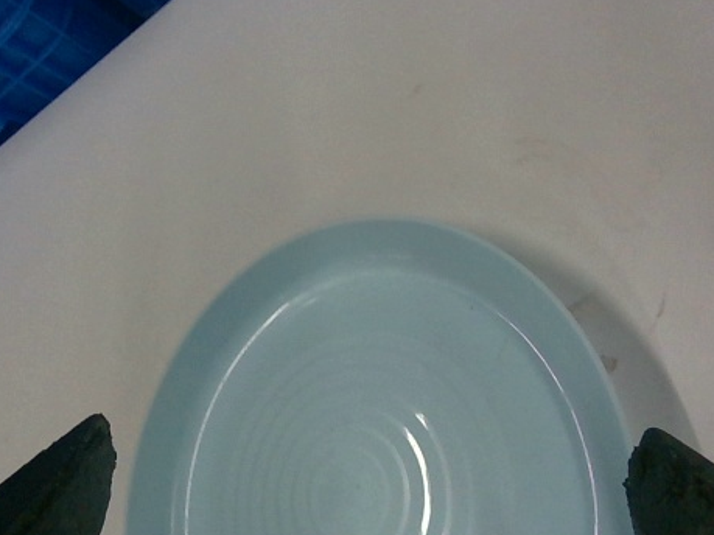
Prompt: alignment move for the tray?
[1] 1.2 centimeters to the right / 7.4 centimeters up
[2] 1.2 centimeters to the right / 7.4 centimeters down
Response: [2]

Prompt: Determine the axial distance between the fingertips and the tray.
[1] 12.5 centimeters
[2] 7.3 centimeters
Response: [2]

